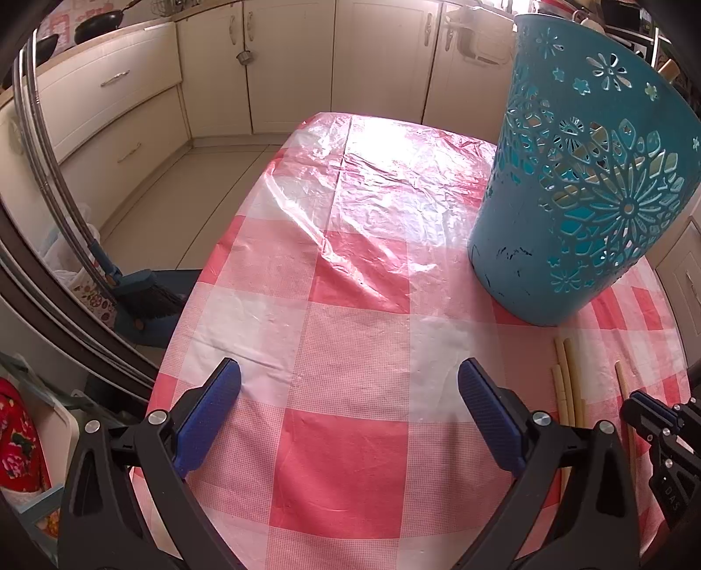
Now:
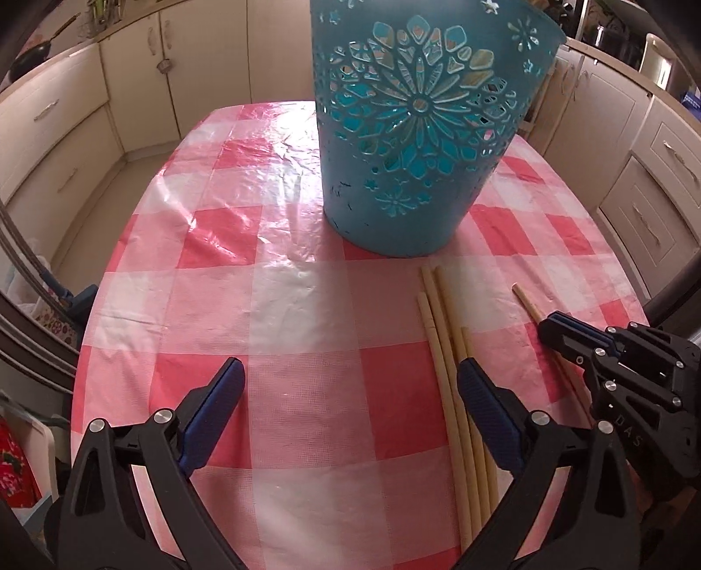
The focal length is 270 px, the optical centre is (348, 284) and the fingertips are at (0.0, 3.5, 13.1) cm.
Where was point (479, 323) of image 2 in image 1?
[589, 395]
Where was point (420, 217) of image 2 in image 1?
[573, 295]
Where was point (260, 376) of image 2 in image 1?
[420, 446]
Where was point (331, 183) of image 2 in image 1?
[503, 243]
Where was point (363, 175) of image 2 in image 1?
[550, 250]
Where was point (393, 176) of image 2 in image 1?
[577, 259]
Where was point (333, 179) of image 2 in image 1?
[510, 242]
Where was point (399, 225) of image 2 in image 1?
[556, 299]
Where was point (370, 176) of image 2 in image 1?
[557, 253]
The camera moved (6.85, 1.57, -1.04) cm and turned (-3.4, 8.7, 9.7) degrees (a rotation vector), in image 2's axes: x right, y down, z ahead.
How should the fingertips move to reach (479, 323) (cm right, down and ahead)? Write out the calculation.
Match in image 1: (589, 395)
Lens distortion: too large to triangulate
Depth ≈ 14.5 cm
Right of the camera ≈ 7.7 cm
Down from the camera ≈ 2.3 cm
Offset = (right, down, depth) − fingertips = (7.7, 2.3, 14.5) − (0.0, 3.5, 13.1) = (7.7, -1.2, 1.4) cm
Is that point where the fingertips would close? no
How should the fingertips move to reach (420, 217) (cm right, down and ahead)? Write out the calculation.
Match in image 1: (573, 295)
Lens distortion: too large to triangulate
Depth ≈ 13.8 cm
Right of the camera ≈ 3.9 cm
Down from the camera ≈ -3.6 cm
Offset = (right, down, depth) − fingertips = (3.9, -3.6, 13.8) − (0.0, 3.5, 13.1) = (3.9, -7.1, 0.7) cm
Is that point where the fingertips would close? no
